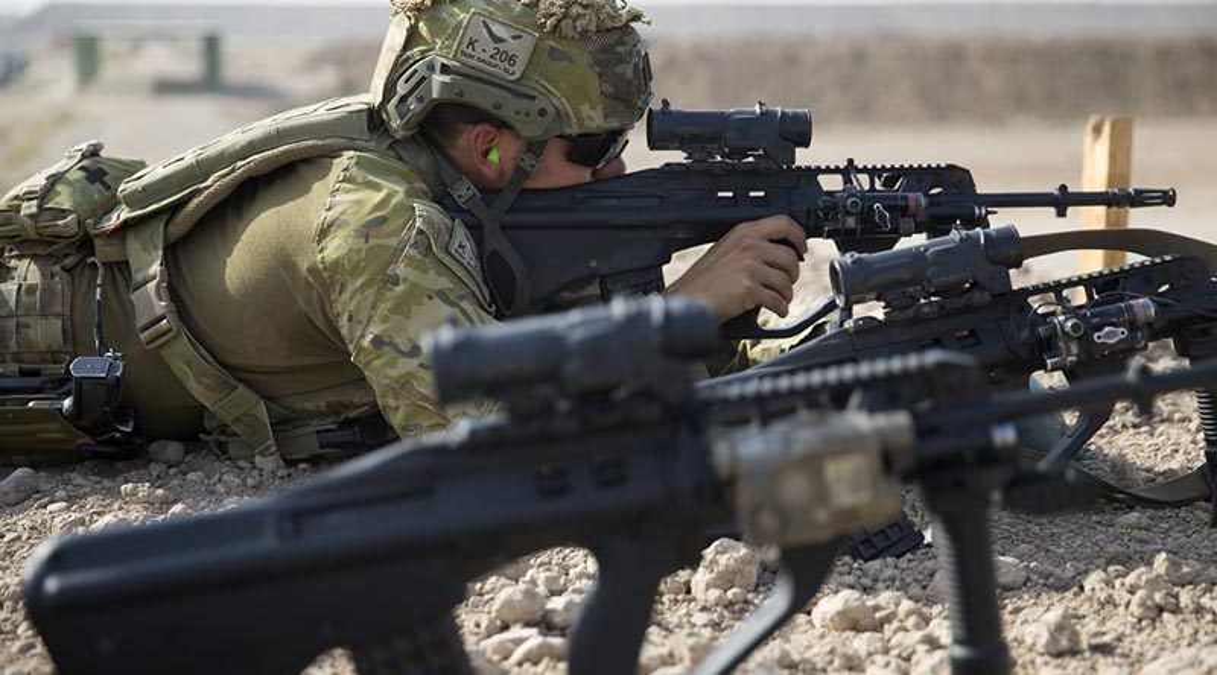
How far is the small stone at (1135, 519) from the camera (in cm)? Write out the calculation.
Endpoints: (1114, 522), (1152, 523)
Physical size: about 11.7 cm
Apparent size = sqrt((1152 - 1114)^2 + (523 - 522)^2) = 38 px
Focal length: about 1510 px
Depth = focal length * physical size / apparent size = 1510 * 11.7 / 38 = 464.9 cm
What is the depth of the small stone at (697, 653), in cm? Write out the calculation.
Endpoints: (682, 661), (714, 641)
Physical size: about 8.3 cm
Apparent size = sqrt((714 - 682)^2 + (661 - 641)^2) = 38 px
Depth = focal length * physical size / apparent size = 1510 * 8.3 / 38 = 329.8 cm
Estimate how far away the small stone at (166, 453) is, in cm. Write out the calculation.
Endpoints: (147, 453), (185, 453)
Physical size: about 13.5 cm
Apparent size = 185 - 147 = 38 px
Depth = focal length * physical size / apparent size = 1510 * 13.5 / 38 = 536.4 cm
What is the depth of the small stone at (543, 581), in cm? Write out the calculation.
Endpoints: (524, 581), (565, 582)
Physical size: about 10.9 cm
Apparent size = sqrt((565 - 524)^2 + (582 - 581)^2) = 41 px
Depth = focal length * physical size / apparent size = 1510 * 10.9 / 41 = 401.4 cm
